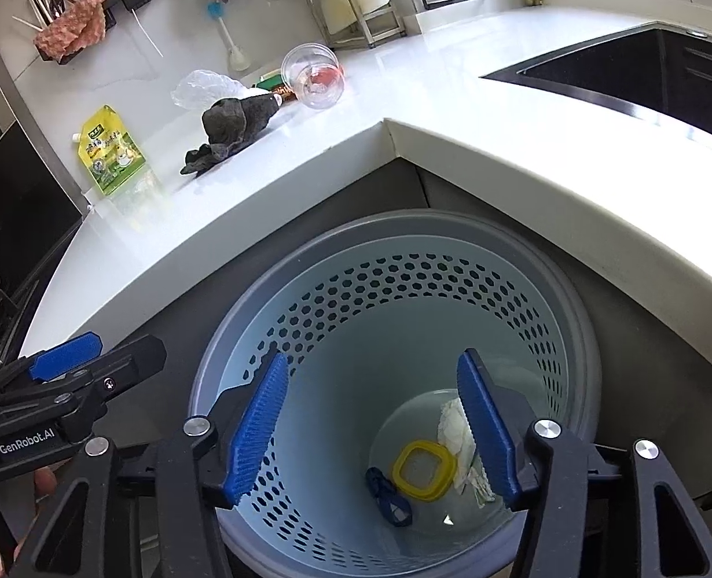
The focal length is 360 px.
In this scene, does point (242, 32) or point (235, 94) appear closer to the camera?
point (235, 94)

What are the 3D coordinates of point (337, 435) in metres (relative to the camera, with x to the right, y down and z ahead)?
(-0.022, 0.166, 0.377)

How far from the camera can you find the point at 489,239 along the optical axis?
22.5 cm

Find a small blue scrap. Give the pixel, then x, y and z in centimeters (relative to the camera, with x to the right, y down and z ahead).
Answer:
[388,498], at (3.5, 24.6, 36.5)

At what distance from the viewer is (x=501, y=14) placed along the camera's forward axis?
482 mm

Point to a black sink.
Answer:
(660, 67)

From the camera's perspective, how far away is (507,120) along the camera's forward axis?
0.614 ft

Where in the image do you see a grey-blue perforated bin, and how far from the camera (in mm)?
(399, 235), 277 mm

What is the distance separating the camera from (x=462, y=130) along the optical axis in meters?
0.20

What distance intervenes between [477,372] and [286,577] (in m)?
0.14

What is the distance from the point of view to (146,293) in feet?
0.82

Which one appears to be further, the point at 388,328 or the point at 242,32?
the point at 242,32

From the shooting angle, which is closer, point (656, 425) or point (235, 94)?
point (656, 425)

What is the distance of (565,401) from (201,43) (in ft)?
2.79

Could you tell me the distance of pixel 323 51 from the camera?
0.35 meters

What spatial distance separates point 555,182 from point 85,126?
2.837 feet

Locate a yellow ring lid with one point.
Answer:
(424, 470)

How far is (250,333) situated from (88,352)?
5.36 inches

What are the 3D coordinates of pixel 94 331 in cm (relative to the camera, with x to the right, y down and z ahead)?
(-22.5, 3.8, 24.4)

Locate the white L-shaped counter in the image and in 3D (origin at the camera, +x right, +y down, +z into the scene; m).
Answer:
(544, 131), at (0.105, -0.088, 0.165)

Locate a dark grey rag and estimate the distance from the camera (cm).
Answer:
[231, 125], 33.8 cm

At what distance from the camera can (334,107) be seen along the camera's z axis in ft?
1.07

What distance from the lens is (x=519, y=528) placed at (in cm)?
11.1
